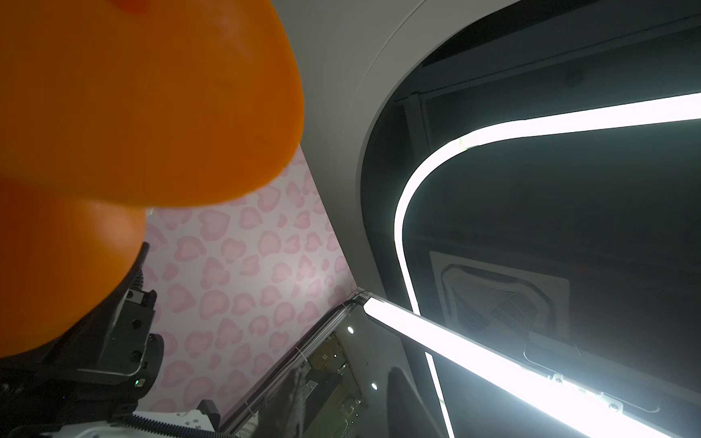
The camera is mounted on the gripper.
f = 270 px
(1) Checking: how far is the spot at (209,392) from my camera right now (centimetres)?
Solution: The depth is 66.9 centimetres.
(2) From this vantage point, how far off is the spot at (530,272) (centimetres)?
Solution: The depth is 185.7 centimetres.
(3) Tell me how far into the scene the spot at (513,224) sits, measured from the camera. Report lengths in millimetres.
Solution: Around 1897 millimetres.
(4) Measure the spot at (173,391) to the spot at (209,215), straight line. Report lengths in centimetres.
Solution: That's roughly 39.4 centimetres.
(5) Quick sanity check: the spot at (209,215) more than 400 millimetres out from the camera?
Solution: yep
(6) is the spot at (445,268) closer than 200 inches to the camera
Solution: yep
